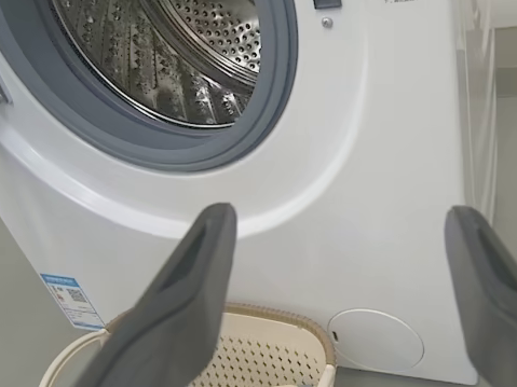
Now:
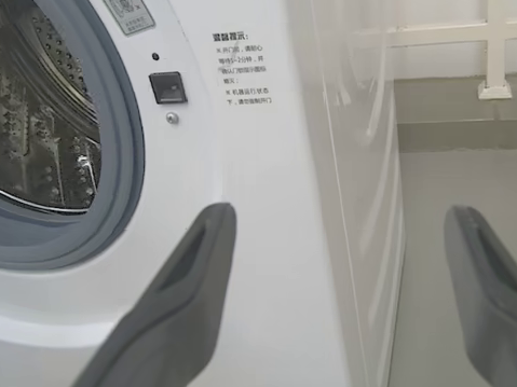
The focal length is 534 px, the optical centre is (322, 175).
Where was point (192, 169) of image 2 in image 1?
[339, 71]
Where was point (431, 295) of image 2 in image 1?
out of view
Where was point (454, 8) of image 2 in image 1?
out of view
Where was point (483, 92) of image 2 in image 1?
out of view
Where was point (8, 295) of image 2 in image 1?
[161, 197]
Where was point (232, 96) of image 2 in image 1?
out of view
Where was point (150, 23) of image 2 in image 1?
out of view
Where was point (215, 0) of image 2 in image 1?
out of view
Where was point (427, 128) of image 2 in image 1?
out of view
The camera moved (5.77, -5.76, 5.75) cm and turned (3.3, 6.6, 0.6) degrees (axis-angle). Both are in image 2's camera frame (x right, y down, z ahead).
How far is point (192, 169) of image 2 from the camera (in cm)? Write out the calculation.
Same point in image 1: (339, 71)
Lens distortion: small
With the camera's turn undone = (339, 71) rotated by (-3.3, -6.6, -0.6) degrees = (277, 103)
Disparity in x = 277 - 192 = 85 px
Pixels from centre = 277 - 322 = -45 px
Depth = (focal length · move right - pixels from centre · move ahead) / disparity = (534 · 5.77 - (-45) · 5.75) / 85 = (3081.18 - (-258.75)) / 85 = 3339.93 / 85 = 39.3 cm
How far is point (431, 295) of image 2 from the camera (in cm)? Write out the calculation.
Same point in image 1: out of view, so can't triangulate
Depth ≈ 81.0 cm
